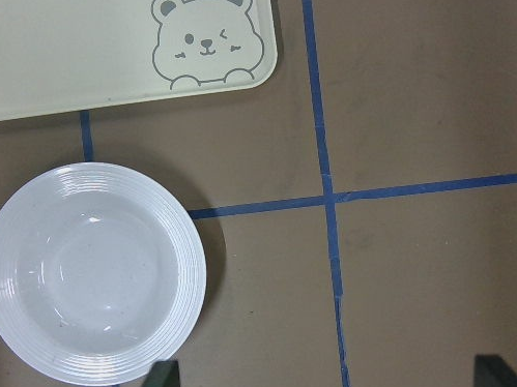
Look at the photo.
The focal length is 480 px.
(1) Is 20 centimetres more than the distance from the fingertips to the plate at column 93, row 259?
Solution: no
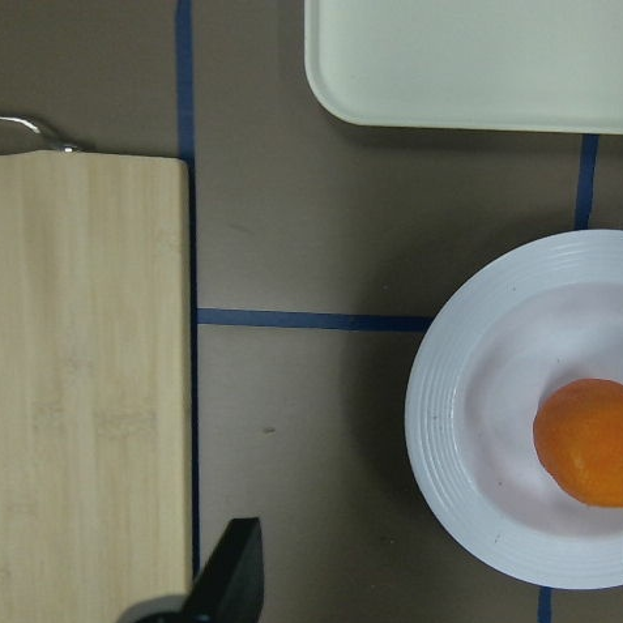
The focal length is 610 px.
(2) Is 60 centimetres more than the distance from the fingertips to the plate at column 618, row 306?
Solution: yes
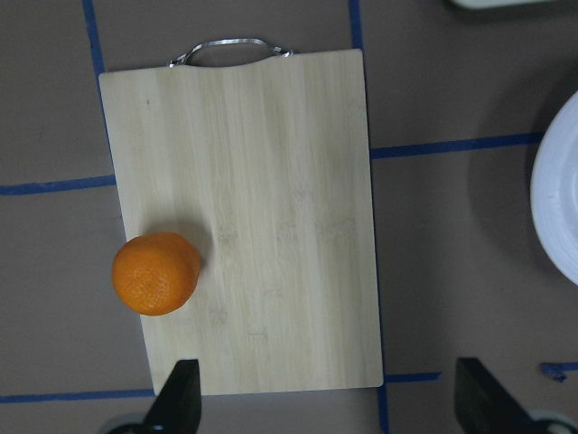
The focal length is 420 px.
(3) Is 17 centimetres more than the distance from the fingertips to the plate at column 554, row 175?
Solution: no
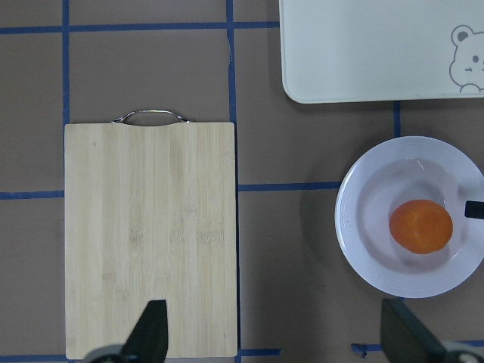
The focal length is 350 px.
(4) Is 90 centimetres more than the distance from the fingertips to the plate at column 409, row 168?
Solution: yes
